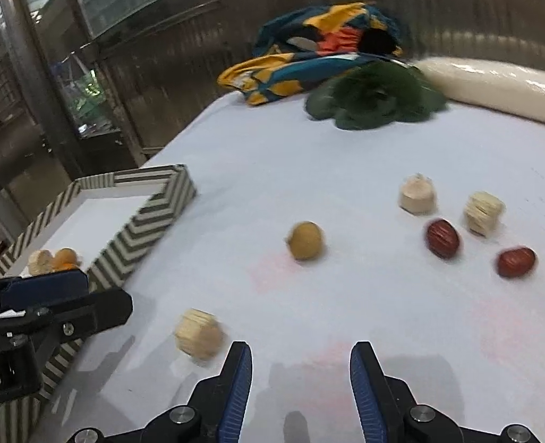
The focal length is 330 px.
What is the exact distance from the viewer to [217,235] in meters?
0.272

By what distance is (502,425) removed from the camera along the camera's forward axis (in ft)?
0.337

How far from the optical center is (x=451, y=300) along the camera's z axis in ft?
0.547

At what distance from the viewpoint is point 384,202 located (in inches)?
9.85

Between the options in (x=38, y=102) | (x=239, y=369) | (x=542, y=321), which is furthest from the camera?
(x=38, y=102)

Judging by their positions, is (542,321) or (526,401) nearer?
(526,401)

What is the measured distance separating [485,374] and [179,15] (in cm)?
95.4

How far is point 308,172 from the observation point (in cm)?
31.4

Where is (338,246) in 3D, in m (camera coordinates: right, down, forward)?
(0.046, 0.017, 0.226)

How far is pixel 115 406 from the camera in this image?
16.6 cm

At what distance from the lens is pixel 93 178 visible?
1.308 feet

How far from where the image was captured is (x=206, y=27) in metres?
0.732

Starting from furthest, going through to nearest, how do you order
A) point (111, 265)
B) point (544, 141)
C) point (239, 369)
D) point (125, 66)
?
point (125, 66) → point (544, 141) → point (111, 265) → point (239, 369)

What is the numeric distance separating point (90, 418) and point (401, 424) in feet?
0.642

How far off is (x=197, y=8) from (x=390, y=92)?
613 millimetres

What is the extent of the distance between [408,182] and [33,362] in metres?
0.249

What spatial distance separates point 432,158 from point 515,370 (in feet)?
0.708

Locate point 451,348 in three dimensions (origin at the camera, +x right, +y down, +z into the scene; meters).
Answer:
(0.094, 0.065, 0.144)

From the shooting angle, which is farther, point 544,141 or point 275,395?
point 544,141

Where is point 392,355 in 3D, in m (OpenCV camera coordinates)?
(0.062, 0.069, 0.152)

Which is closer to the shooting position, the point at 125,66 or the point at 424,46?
the point at 424,46

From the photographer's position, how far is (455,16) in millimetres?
449

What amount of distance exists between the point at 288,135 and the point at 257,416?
0.328 meters
